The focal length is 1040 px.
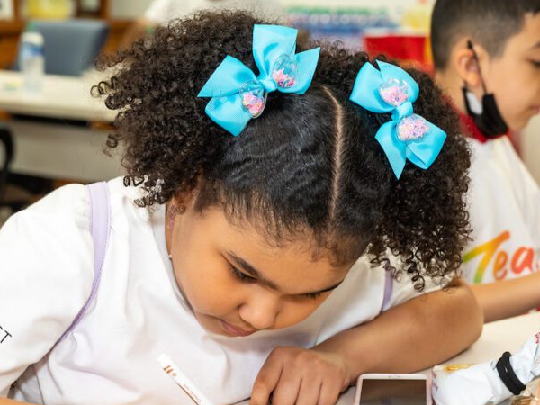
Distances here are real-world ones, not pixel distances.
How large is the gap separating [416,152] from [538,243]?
3.34 ft

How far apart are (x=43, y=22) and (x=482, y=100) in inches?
137

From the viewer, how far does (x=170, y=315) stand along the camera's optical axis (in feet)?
3.76

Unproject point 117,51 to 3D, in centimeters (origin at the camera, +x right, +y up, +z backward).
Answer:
(-18, 17, -120)

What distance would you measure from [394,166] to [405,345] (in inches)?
12.2

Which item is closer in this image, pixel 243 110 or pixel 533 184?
pixel 243 110

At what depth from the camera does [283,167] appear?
101cm

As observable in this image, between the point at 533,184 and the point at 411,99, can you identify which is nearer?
the point at 411,99

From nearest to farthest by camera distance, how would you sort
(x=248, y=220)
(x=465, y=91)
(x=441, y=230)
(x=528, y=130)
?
(x=248, y=220) < (x=441, y=230) < (x=465, y=91) < (x=528, y=130)

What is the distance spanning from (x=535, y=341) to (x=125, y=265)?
1.49 ft

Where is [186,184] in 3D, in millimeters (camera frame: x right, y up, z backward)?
(-87, 18, -1080)

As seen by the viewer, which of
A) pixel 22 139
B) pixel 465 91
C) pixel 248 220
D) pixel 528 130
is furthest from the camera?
pixel 528 130

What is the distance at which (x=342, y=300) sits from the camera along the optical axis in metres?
1.32

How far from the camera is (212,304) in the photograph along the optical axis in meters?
1.03

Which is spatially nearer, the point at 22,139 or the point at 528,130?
the point at 22,139

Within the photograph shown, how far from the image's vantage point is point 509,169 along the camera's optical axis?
6.55 feet

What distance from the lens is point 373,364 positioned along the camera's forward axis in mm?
1255

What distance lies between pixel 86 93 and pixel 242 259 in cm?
295

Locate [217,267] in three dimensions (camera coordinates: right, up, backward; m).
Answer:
(-0.05, -0.06, -1.02)

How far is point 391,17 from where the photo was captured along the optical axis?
543 cm

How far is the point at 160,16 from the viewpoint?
15.7 feet

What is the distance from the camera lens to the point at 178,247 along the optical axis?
109cm

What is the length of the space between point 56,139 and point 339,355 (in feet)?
9.17
